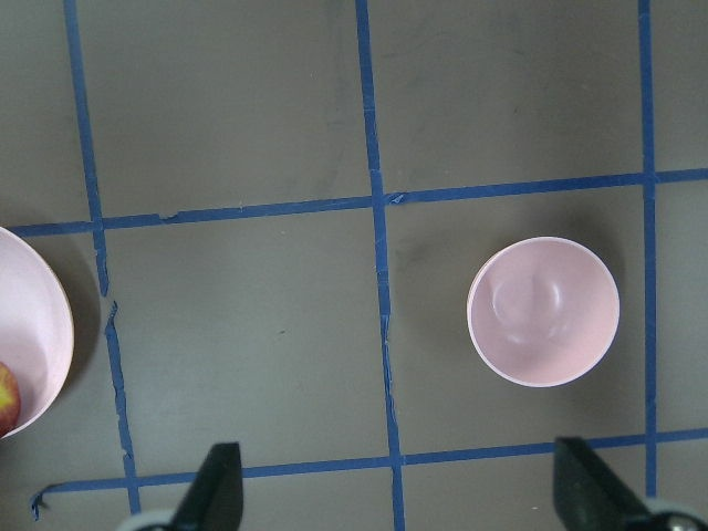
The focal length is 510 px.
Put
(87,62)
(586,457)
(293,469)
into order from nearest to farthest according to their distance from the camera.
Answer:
(586,457) → (87,62) → (293,469)

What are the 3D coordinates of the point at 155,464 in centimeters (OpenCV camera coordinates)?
(-18.3, 18.0, 46.8)

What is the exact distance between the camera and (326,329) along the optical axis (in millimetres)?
455

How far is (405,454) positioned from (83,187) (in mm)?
368

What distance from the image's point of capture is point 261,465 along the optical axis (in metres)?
0.470

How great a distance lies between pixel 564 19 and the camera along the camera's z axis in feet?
1.393

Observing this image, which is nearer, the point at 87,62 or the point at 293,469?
the point at 87,62

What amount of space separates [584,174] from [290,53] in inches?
10.62

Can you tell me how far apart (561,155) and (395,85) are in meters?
0.154

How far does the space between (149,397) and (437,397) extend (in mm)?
259

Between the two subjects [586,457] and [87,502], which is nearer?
[586,457]

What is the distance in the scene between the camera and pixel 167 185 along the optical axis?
437 millimetres

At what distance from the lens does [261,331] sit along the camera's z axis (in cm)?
45.4

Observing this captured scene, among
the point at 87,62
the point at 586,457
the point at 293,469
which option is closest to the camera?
the point at 586,457

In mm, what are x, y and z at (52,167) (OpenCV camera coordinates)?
(-257, -84, 434)

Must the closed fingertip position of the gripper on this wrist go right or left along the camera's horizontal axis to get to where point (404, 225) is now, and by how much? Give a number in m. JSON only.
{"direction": "right", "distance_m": 0.030}

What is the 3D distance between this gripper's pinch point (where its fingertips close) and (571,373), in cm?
30.2

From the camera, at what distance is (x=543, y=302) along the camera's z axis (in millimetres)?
451

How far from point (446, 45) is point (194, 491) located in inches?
15.89

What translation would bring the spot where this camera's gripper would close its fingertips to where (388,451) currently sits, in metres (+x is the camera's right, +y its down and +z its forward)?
(0.018, 0.112, 0.310)

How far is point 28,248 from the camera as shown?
0.411m

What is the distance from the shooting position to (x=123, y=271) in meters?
0.445

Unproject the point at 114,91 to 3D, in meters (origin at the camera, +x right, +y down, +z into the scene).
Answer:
(-0.201, -0.147, 0.427)

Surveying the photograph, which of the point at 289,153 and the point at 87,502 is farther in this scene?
the point at 87,502

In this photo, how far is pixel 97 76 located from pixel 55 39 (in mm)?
45

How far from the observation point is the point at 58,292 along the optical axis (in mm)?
423

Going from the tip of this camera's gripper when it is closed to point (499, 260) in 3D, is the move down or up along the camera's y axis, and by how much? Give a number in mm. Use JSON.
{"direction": "up", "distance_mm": 63}
